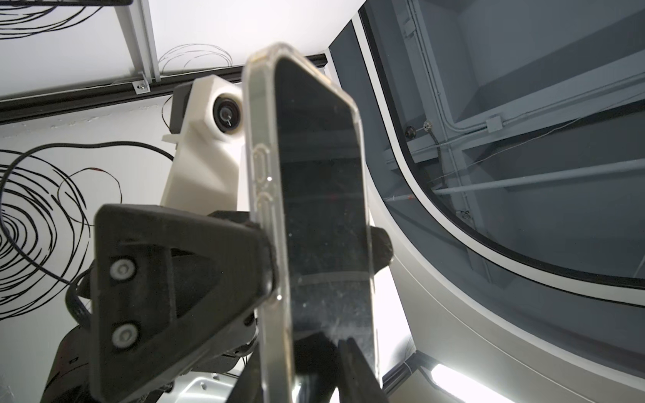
Q: Next: pixel column 222, row 21 or pixel column 383, row 259, which is closer to the camera?
A: pixel column 383, row 259
Q: Tell me the distance from the viewpoint to pixel column 493, row 138. Round it.
A: ~185 cm
Q: From this vantage point, how far off is pixel column 569, row 348? Round it.
A: ~172 cm
